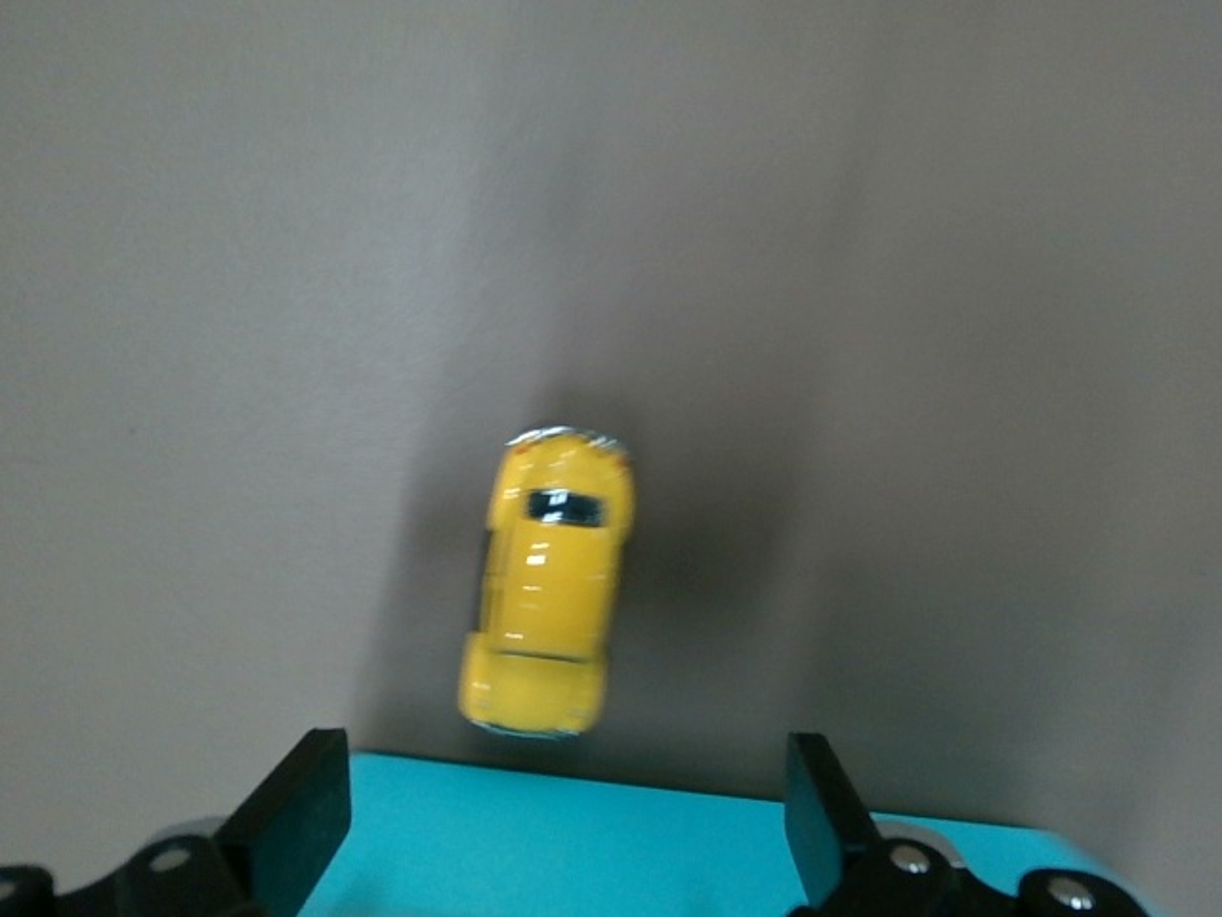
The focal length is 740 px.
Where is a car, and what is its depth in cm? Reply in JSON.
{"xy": [547, 583], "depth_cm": 22.8}
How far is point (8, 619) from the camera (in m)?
0.24
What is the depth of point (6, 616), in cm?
24.4
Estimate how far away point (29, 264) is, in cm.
23.0
